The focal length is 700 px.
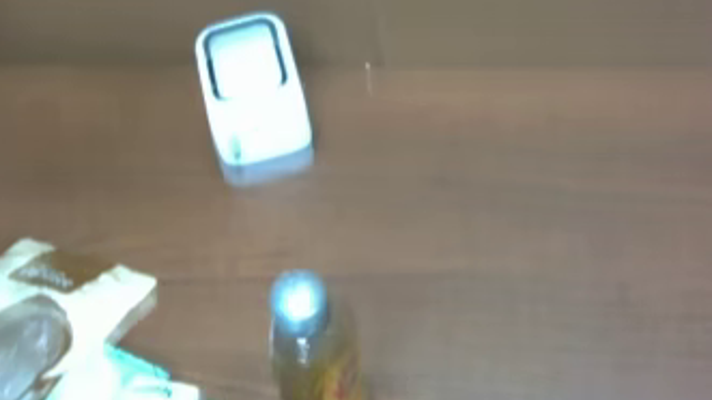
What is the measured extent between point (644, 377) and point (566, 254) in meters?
0.110

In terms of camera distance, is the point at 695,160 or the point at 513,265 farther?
the point at 695,160

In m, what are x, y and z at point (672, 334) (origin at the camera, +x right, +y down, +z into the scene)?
(0.216, 0.092, 0.500)

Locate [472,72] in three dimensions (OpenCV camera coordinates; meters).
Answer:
(0.115, -0.129, 0.719)

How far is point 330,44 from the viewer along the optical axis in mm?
739

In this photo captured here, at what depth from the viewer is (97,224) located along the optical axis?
2.100ft

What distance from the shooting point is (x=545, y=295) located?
533mm

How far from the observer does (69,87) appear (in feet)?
2.621

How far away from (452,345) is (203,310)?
20.0cm

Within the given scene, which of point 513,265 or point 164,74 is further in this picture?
point 164,74

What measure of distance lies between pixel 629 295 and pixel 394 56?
341mm

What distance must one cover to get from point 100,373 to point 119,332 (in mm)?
57

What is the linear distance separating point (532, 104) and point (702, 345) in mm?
271

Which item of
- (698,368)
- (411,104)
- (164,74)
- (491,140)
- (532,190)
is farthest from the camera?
(164,74)

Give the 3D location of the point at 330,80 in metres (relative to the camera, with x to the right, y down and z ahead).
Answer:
(-0.029, -0.126, 0.740)

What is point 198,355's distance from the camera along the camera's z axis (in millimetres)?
530

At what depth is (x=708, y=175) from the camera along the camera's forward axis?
59.2 centimetres

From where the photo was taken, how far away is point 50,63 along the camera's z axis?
0.838 m

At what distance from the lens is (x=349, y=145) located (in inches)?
26.40

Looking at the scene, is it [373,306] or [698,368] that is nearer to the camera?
[698,368]

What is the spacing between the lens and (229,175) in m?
0.661

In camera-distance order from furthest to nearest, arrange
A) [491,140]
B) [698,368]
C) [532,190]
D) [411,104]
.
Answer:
[411,104], [491,140], [532,190], [698,368]

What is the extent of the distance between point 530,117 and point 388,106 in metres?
0.135
